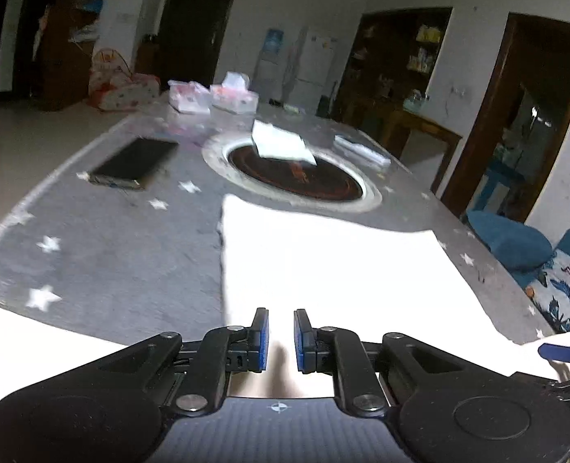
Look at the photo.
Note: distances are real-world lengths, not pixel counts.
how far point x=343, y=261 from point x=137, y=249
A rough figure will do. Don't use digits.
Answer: Nineteen centimetres
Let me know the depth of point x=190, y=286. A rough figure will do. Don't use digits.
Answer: Twenty-two centimetres
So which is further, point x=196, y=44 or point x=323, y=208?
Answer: Point x=196, y=44
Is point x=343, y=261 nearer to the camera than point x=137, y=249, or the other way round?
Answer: Point x=137, y=249
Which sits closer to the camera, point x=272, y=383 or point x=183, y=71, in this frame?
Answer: Point x=272, y=383
